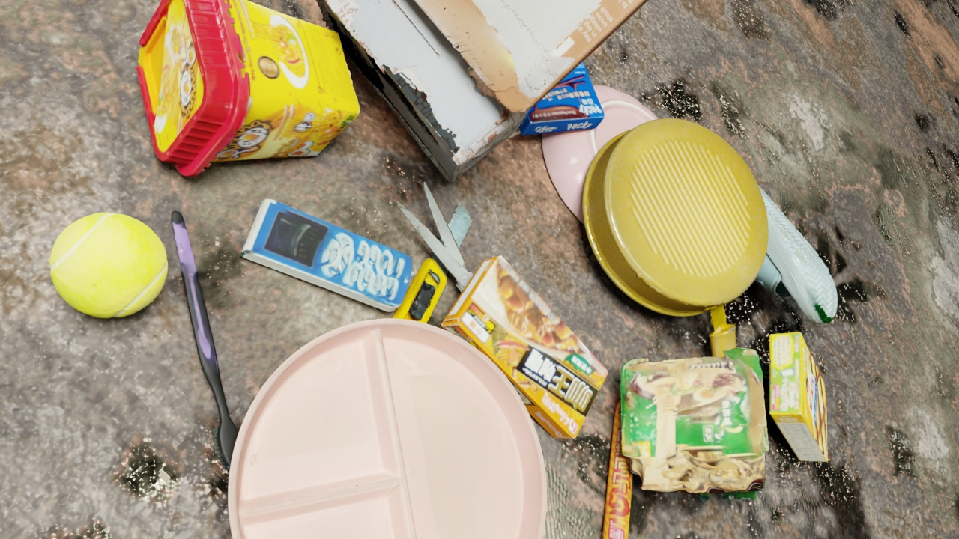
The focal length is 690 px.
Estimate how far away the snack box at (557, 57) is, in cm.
69.1
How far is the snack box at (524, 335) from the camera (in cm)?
57.5
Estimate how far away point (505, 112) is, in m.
0.678
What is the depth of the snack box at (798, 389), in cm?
70.8
